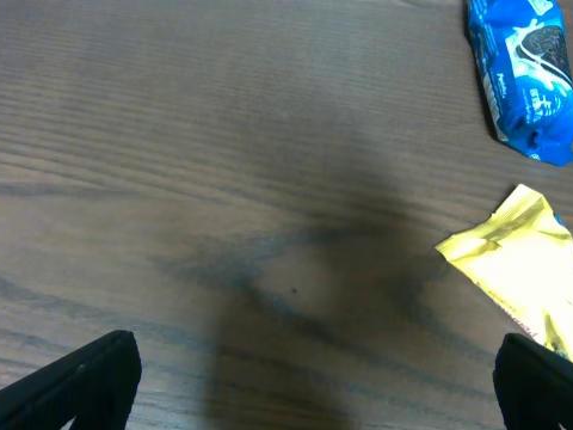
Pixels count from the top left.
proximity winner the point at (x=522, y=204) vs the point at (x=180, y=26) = the point at (x=522, y=204)
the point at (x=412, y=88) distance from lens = 25.0 cm
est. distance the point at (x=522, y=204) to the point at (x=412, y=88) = 10.2 cm
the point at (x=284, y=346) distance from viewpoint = 19.0 cm
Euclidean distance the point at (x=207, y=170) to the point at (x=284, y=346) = 10.9 cm
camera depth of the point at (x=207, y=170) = 23.0 cm
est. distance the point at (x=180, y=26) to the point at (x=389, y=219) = 19.7 cm
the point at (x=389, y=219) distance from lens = 21.5 cm
